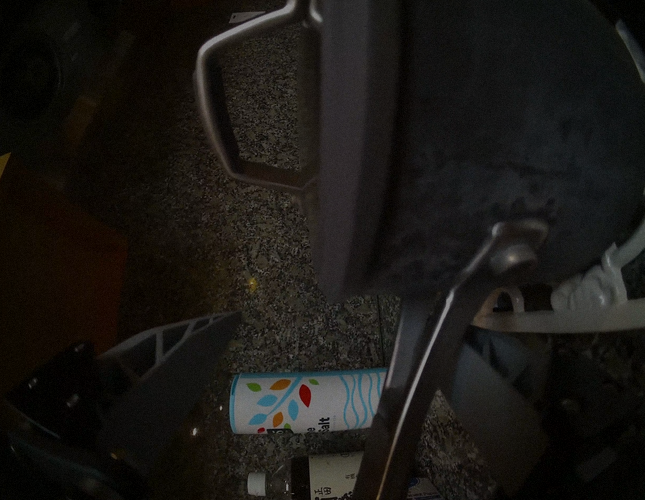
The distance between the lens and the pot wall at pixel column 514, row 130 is forty millimetres.
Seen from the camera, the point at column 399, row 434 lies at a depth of sixty-nine millimetres.
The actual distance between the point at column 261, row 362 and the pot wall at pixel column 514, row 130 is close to four hundred thirty millimetres.
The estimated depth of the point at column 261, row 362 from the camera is three hundred ninety-seven millimetres.
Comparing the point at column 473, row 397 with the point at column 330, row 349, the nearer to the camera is the point at column 473, row 397.
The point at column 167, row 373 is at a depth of sixty-eight millimetres.
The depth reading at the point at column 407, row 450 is sixty-eight millimetres.
